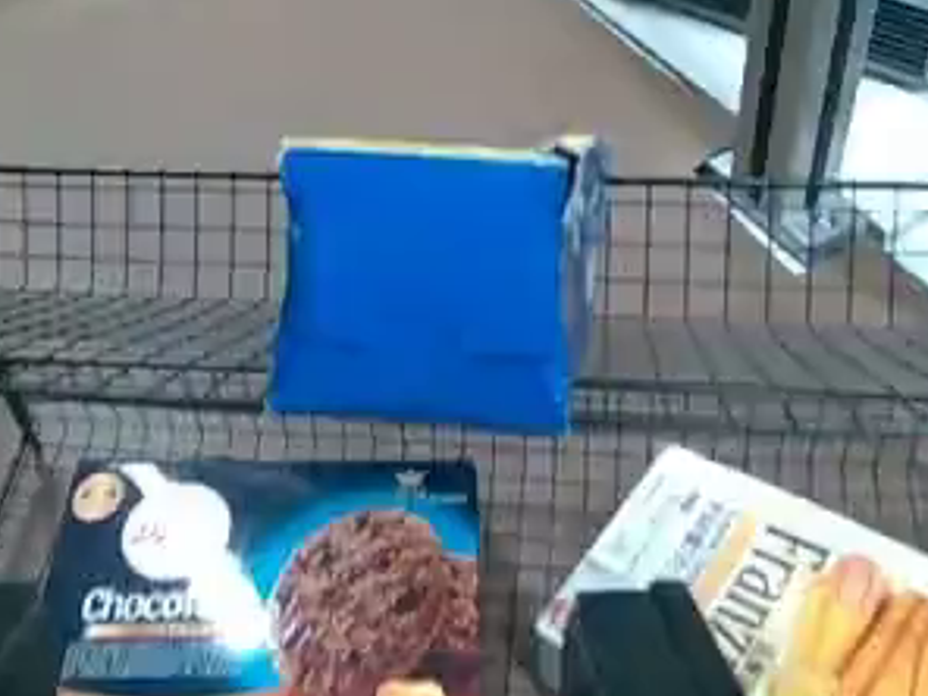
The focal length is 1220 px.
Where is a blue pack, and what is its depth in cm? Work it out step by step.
Pixel: (437, 299)
Endpoints: (432, 421), (444, 148)
Size in pixels = √((444 − 432)² + (421 − 148)²) = 273 px
True size ≈ 5.2 cm
Depth = focal length × true size ÷ size in pixels = 1220 × 5.2 ÷ 273 = 23.2 cm
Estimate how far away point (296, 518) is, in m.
0.439
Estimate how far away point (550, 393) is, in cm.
22.6
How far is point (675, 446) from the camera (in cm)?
50.5
